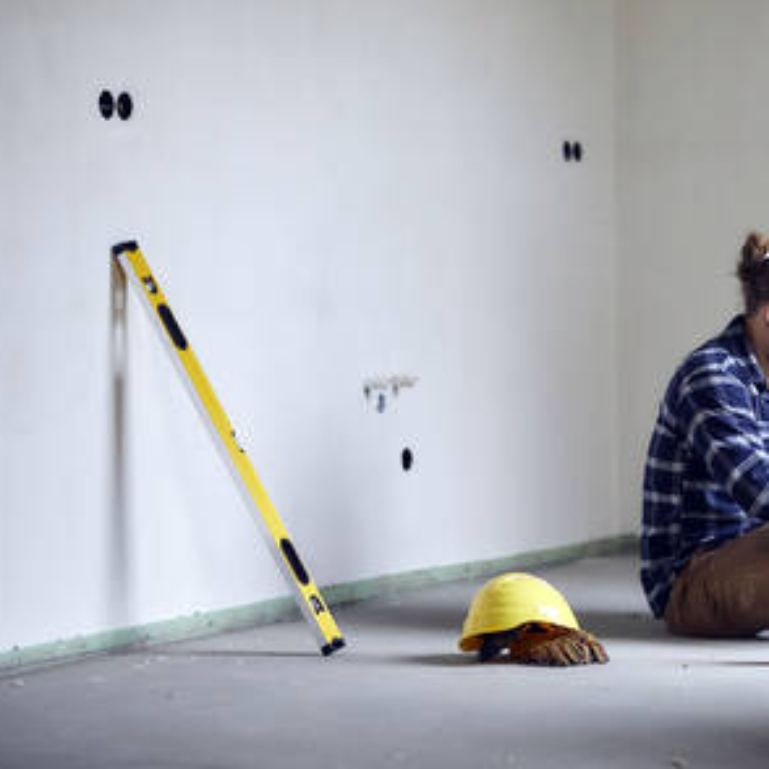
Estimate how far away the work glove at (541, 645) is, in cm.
427.7
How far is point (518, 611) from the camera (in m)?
4.316
